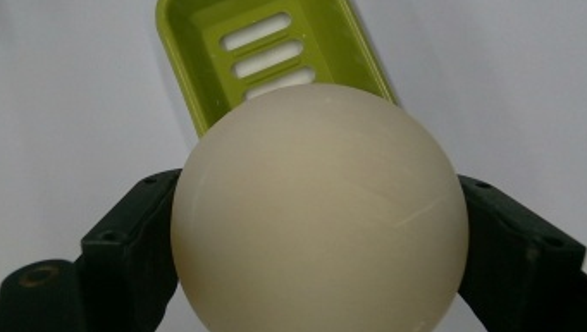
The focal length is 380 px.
Which of pixel (64, 195) and pixel (341, 176) is at the greater distance from the camera?
a) pixel (341, 176)
b) pixel (64, 195)
b) pixel (64, 195)
distance from pixel (470, 28) to pixel (341, 176)?
a) 193 millimetres
b) 94 millimetres
a) 193 millimetres
Which one is more distant from the lens: pixel (200, 74) or pixel (383, 178)?
a) pixel (200, 74)
b) pixel (383, 178)
a) pixel (200, 74)
Pixel (64, 195) to pixel (383, 178), how far?
a) 205 millimetres
b) 46 millimetres
c) 97 millimetres
d) 433 millimetres
a) 205 millimetres
At what distance from the camera does pixel (247, 92) appear?
a) 330 millimetres
b) 206 millimetres
c) 529 millimetres
d) 848 millimetres
b) 206 millimetres
I need to know which is nearer the camera, pixel (343, 303) or pixel (470, 28).
a) pixel (343, 303)
b) pixel (470, 28)
a) pixel (343, 303)
Any idea how far pixel (343, 303) is from pixel (247, 92)?
a) 82 millimetres
b) 153 millimetres
c) 44 millimetres
d) 24 millimetres
b) 153 millimetres
